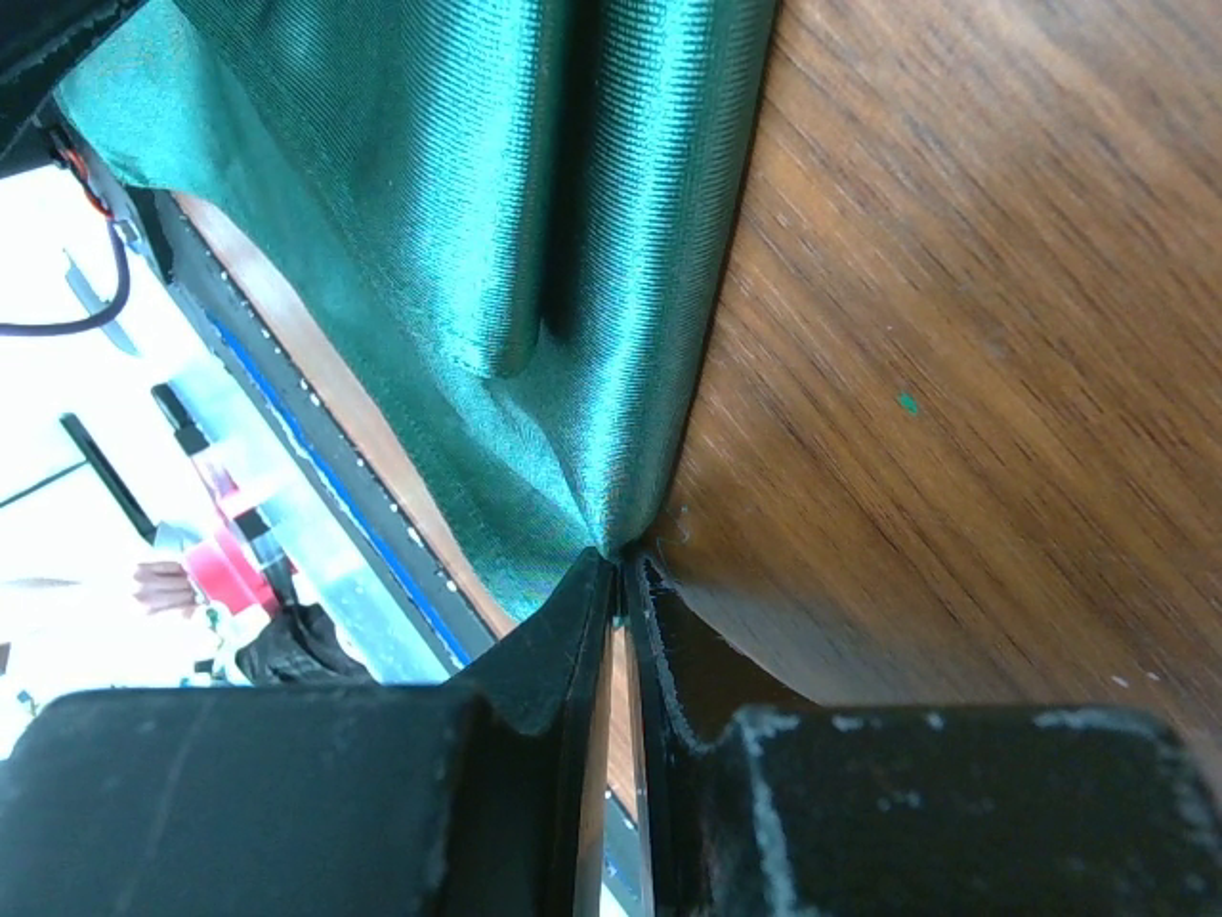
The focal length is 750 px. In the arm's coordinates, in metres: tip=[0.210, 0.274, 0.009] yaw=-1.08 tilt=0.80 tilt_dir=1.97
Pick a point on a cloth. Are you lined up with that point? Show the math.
Cloth: pixel (489, 186)
Where the gripper would land if lowered straight down: (629, 553)
Offset right in the image ≈ -0.014 m
Offset up in the image ≈ 0.076 m
Image right, in the arm's axes = (cos(yaw), sin(yaw)) = (cos(-1.08), sin(-1.08)) = (0.471, -0.882)
Image up, in the arm's axes = (-sin(yaw), cos(yaw)) = (0.882, 0.471)
Move = offset right * image right + offset up * image up = -0.014 * (0.471, -0.882) + 0.076 * (0.882, 0.471) = (0.060, 0.048) m
Target = tip + move = (0.210, 0.274) + (0.060, 0.048) = (0.270, 0.322) m
Distance to move = sqrt(0.060^2 + 0.048^2) = 0.077 m
Lined up (within 0.02 m)? 0.077 >= 0.02, so no
